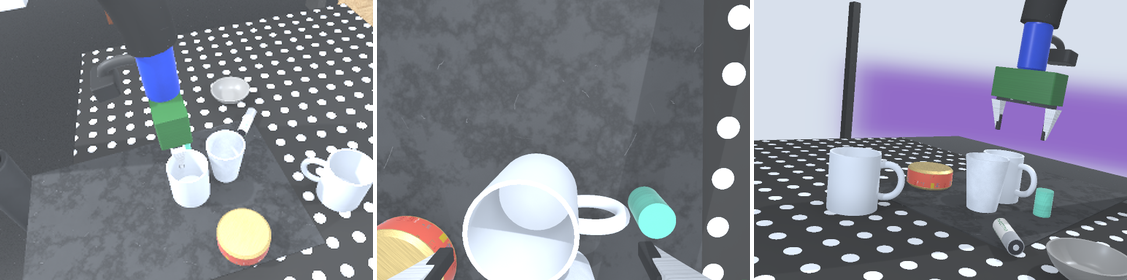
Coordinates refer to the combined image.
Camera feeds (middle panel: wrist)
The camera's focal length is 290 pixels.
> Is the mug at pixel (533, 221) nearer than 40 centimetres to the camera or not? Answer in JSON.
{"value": true}
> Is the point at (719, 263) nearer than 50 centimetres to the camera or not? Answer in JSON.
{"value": true}
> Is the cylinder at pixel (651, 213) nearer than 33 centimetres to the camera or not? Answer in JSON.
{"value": true}
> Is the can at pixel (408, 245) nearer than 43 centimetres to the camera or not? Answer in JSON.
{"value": true}
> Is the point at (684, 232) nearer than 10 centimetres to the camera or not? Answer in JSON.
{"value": false}
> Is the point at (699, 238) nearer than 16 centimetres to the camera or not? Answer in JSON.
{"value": false}
